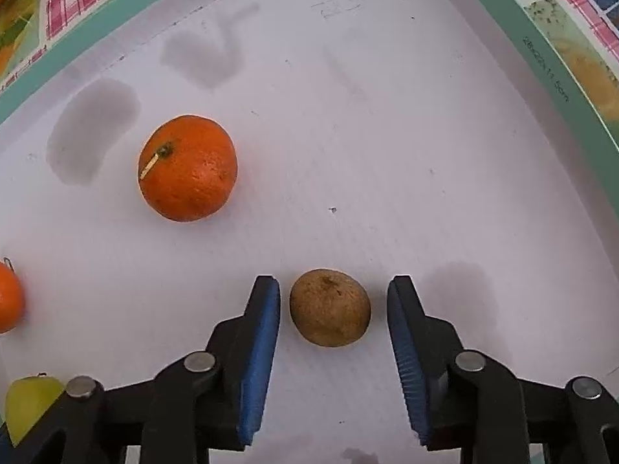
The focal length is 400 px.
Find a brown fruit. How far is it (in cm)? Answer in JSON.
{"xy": [330, 306], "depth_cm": 10.6}
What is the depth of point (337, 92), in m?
0.138
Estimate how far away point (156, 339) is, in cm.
12.7
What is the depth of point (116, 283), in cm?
13.4
